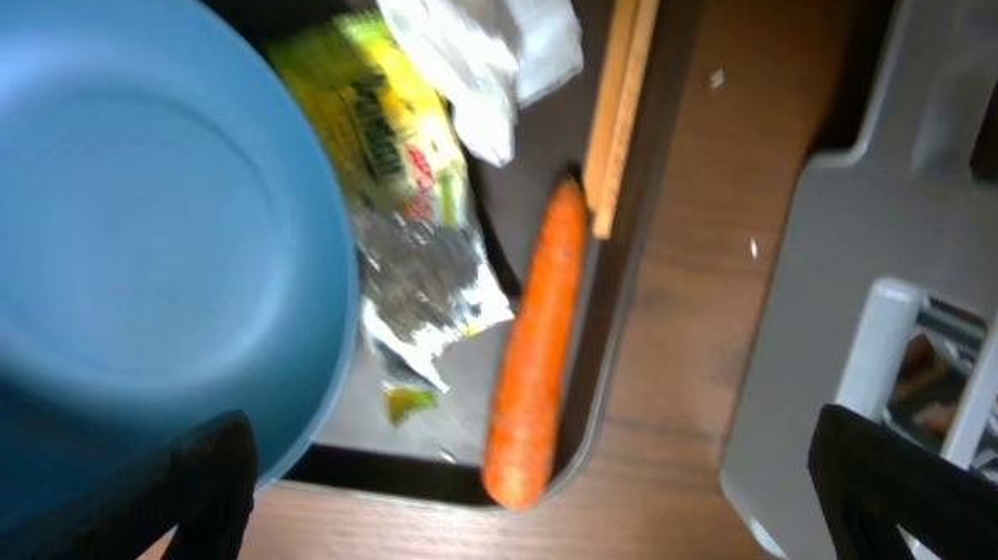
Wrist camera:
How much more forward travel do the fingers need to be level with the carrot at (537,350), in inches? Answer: 4.2
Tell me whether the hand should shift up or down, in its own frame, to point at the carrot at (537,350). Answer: down
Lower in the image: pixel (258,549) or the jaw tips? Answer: Pixel (258,549)
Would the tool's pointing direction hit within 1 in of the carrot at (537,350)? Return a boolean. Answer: False
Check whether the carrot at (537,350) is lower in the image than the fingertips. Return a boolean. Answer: False
